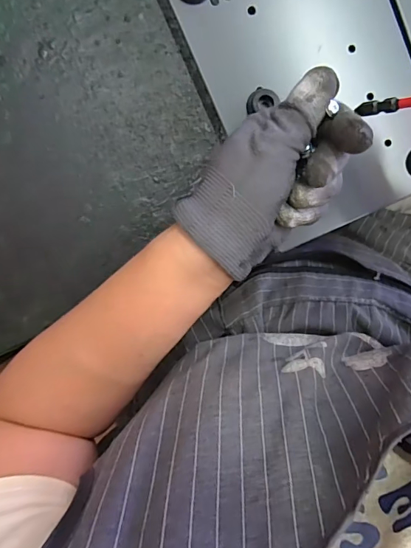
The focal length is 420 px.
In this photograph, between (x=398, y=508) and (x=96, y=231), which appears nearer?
(x=398, y=508)

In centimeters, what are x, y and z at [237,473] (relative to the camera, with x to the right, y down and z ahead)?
(1.6, 9.4, 20.6)

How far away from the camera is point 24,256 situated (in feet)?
1.11

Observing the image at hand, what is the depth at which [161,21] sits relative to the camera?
304 millimetres

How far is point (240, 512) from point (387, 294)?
0.765ft

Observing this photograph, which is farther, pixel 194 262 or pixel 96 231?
pixel 96 231

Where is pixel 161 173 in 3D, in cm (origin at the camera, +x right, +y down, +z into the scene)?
(-3.3, -7.8, 32.4)

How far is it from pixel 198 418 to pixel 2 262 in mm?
203

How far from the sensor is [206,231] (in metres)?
0.23

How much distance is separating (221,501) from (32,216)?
24.1 cm

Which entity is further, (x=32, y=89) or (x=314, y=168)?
(x=32, y=89)

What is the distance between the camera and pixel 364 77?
0.29m

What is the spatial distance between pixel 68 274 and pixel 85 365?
8.7 centimetres

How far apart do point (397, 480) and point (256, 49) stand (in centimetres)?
28.4

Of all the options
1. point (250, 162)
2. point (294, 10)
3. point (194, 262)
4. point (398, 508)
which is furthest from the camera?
point (294, 10)

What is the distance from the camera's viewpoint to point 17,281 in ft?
1.12

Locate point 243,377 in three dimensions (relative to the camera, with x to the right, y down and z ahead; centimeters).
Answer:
(2.4, 6.1, 25.4)

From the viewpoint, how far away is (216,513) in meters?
0.19

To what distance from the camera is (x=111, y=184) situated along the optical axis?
1.064 ft

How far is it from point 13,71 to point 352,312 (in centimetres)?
31.8

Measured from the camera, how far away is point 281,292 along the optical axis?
35.9 centimetres

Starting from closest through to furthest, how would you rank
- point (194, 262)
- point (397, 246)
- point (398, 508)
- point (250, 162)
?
point (398, 508)
point (250, 162)
point (194, 262)
point (397, 246)

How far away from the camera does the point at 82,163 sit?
0.32 meters
